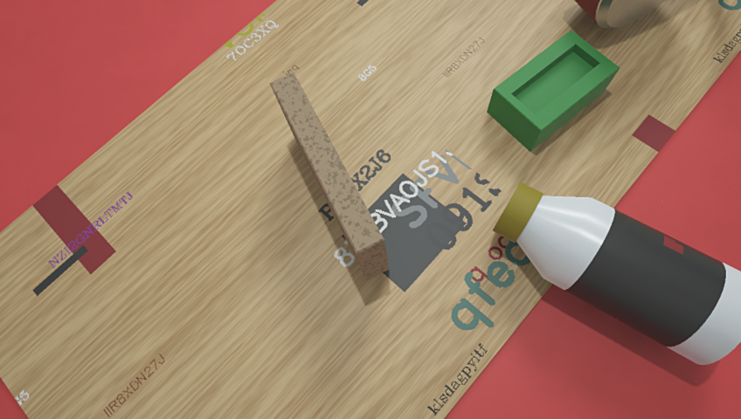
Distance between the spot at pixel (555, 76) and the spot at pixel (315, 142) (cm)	16
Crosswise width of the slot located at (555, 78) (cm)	2
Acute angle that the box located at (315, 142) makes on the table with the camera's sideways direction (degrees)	63
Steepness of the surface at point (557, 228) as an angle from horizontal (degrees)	31
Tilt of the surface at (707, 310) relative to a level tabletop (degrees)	22
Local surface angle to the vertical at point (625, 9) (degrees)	0
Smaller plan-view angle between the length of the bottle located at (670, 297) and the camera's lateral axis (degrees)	33
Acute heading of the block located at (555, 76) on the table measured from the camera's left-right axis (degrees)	39
